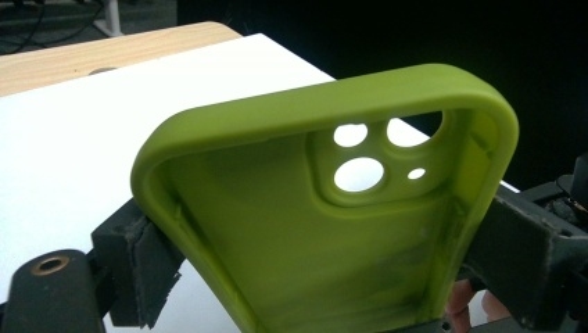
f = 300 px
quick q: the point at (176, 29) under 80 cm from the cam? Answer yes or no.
yes
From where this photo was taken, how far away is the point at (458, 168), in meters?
0.076 m
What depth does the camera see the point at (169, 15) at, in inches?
76.7 in
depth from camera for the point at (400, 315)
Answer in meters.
0.118 m
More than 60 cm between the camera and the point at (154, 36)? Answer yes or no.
no
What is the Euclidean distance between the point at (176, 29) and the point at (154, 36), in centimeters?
4.6 cm
